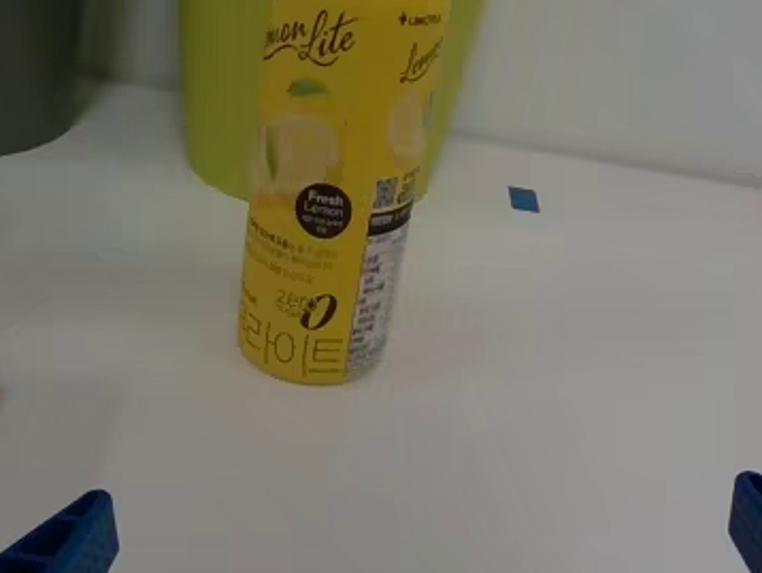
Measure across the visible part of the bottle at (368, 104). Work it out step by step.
Real size ~ 5.9 cm
Opposite edges: (261, 87), (429, 114)
Size in pixels = sqrt((429 - 261)**2 + (114 - 87)**2) = 170 px
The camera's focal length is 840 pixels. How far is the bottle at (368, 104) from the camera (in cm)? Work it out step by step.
Depth = focal length * real size / size in pixels = 840 * 5.9 / 170 = 29.2 cm
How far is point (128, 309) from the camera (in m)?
0.36
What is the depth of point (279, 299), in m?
0.32
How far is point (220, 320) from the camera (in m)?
0.37
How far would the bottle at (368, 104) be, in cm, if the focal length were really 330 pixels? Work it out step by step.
Depth = focal length * real size / size in pixels = 330 * 5.9 / 170 = 11.5 cm
